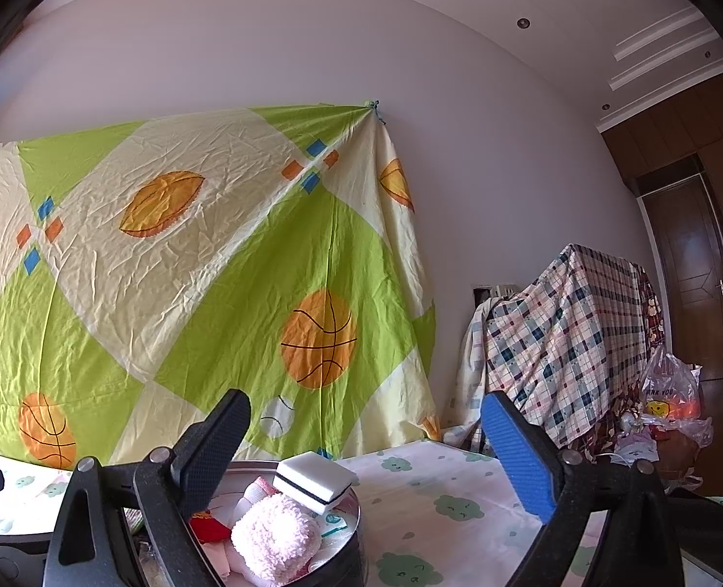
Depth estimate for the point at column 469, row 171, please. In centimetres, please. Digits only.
75.8

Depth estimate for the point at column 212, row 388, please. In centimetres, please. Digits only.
42.3

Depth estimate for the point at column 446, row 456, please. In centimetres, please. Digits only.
42.3

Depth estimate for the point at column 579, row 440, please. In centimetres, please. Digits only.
47.0

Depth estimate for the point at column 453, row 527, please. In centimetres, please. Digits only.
22.8

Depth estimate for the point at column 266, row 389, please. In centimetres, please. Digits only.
45.2

